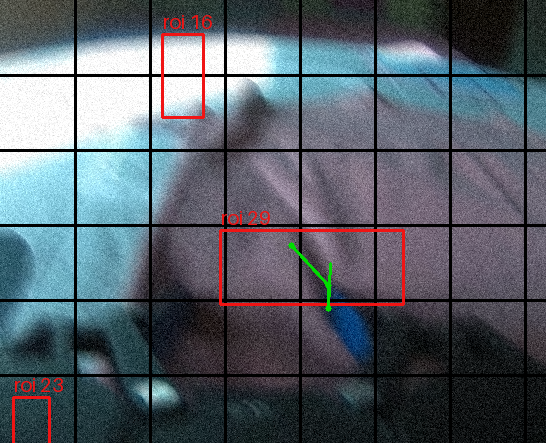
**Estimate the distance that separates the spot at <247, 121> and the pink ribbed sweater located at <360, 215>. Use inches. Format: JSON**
{"answer_in": 4.8}

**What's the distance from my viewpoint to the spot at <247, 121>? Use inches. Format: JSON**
{"answer_in": 10.3}

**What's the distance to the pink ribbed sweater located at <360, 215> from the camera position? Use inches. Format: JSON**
{"answer_in": 7.9}

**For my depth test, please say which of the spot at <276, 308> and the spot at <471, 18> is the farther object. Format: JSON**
{"answer": "spot at <471, 18>"}

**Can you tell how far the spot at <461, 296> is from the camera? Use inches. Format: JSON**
{"answer_in": 6.1}

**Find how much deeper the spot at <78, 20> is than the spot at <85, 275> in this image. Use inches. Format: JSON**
{"answer_in": 43.6}

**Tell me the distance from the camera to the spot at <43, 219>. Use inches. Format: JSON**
{"answer_in": 7.9}

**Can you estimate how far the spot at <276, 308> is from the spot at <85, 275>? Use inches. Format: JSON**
{"answer_in": 4.3}

